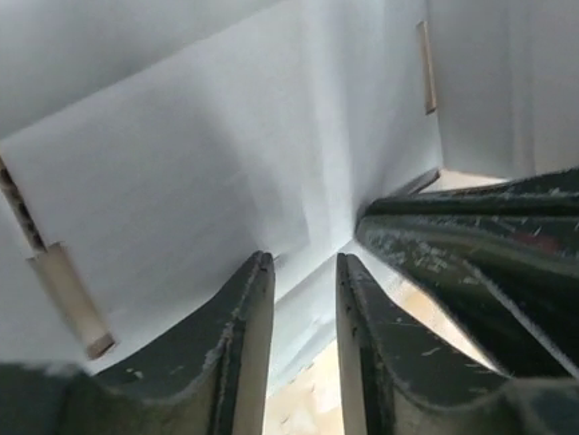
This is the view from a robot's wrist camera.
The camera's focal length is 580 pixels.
Along the viewing direction, how far away is the point at (278, 315)?
[a] 137.5 centimetres
[b] 33.8 centimetres
[c] 68.2 centimetres
[d] 16.8 centimetres
Answer: [d]
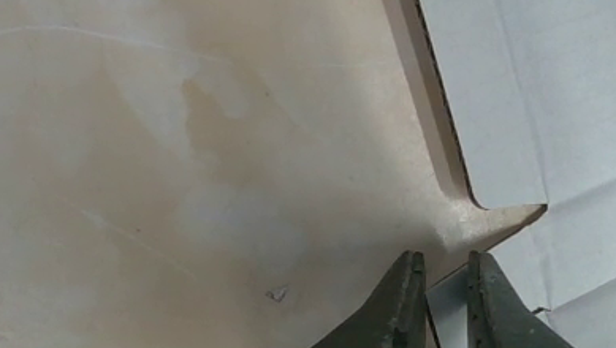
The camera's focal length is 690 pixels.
Along the viewing direction, how far away is the point at (384, 135)?
[a] 30.5 centimetres
[b] 7.0 centimetres
[c] 14.6 centimetres
[d] 3.4 centimetres
Answer: [c]
